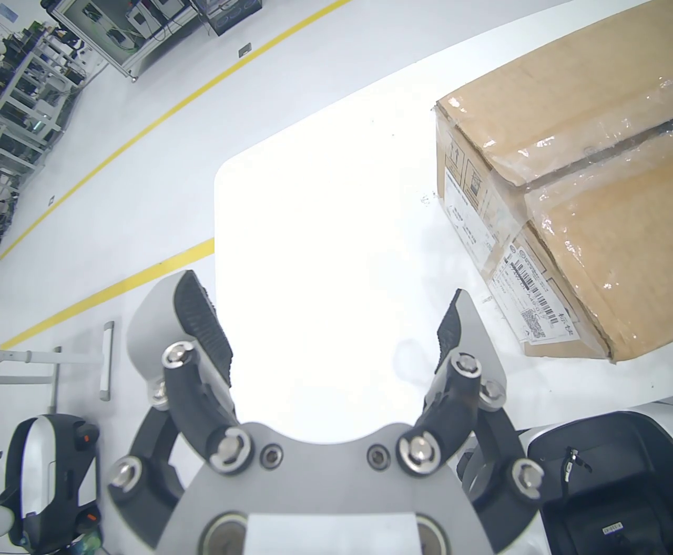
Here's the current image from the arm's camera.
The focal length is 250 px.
Q1. What distance is the point at (x=134, y=18) from the camera at?
A1. 81.0 inches

Q2. Depth reading at the point at (x=410, y=183)?
A2. 15.1 inches

Q3. How far into the scene is the box at (x=578, y=173), counting from the camera?
A3. 5.9 inches

